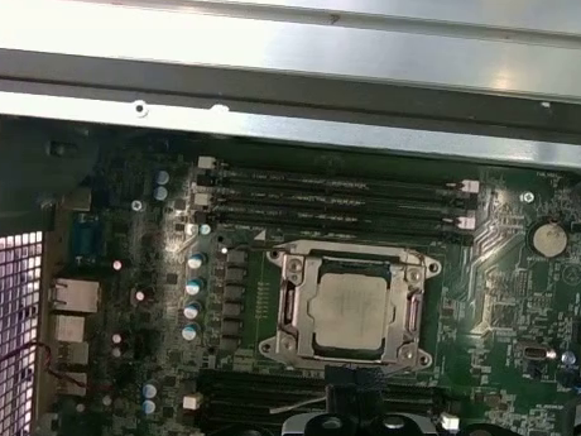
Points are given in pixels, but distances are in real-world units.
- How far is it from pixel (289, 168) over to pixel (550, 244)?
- 16.1 cm
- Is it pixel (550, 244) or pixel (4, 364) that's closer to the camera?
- pixel (4, 364)
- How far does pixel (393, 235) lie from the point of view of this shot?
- 29.4 cm
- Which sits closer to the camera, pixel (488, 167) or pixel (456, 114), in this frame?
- pixel (456, 114)
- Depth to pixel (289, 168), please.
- 29.6 cm
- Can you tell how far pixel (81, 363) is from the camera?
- 29.3 cm
